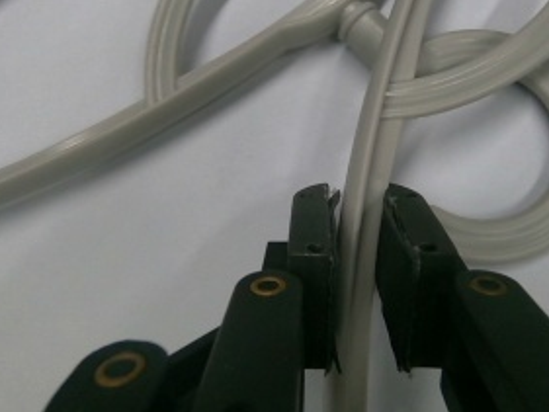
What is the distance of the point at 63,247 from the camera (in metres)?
0.124

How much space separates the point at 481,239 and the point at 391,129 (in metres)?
0.037

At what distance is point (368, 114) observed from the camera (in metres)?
0.093

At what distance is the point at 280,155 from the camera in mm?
119

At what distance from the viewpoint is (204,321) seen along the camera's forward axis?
0.112 metres

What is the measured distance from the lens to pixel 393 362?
0.308ft

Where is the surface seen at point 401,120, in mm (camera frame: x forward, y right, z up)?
(93, 29, 19)

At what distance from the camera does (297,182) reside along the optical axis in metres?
0.117

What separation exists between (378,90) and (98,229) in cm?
8.5

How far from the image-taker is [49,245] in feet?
0.411

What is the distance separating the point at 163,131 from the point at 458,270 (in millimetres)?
92

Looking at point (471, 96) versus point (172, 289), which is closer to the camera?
point (471, 96)

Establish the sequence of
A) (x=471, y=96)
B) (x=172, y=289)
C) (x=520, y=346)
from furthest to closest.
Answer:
(x=172, y=289)
(x=471, y=96)
(x=520, y=346)

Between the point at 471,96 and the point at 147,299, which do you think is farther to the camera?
the point at 147,299

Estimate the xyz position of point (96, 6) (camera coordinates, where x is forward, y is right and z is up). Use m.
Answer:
(0.143, -0.058, 0.066)

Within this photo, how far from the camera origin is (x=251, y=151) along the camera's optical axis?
0.121m

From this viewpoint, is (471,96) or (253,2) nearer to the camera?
(471,96)

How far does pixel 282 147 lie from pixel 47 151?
67mm

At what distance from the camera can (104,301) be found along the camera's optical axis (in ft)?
0.388

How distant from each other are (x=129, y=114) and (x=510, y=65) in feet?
0.330

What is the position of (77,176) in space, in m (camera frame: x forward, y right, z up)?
(0.128, -0.057, 0.009)

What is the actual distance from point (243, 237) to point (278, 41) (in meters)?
0.056

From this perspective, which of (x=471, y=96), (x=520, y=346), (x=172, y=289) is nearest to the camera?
(x=520, y=346)
